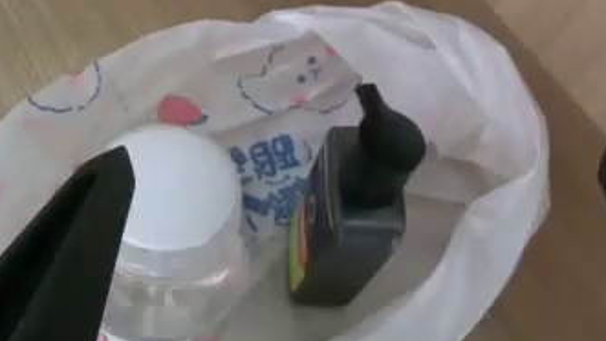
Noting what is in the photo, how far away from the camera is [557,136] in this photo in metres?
0.477

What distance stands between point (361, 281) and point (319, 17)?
16.8 centimetres

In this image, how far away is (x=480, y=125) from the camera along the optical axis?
351 millimetres

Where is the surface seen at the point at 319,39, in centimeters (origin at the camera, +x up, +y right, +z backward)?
(8.4, 1.2, -38.8)

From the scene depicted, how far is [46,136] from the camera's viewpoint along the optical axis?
1.037 feet

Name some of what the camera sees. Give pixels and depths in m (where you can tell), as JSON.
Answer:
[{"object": "clear bottle", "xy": [173, 263]}, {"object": "bag", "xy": [502, 105], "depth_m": 0.336}, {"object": "pump bottle", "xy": [346, 224], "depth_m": 0.273}, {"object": "pack", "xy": [273, 167], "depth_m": 0.389}]

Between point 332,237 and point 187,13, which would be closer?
point 332,237

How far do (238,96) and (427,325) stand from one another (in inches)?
7.57

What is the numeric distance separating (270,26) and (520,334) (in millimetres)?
254

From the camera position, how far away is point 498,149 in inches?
13.34

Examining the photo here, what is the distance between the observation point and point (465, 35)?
353 millimetres

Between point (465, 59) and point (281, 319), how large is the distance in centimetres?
18.5

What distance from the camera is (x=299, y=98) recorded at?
399 millimetres

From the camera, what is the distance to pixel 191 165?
165 millimetres

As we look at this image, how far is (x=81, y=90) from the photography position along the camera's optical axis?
0.332 m

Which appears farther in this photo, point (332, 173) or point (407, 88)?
point (407, 88)

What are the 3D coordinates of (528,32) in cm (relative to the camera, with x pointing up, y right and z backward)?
(11.3, 18.5, -48.8)
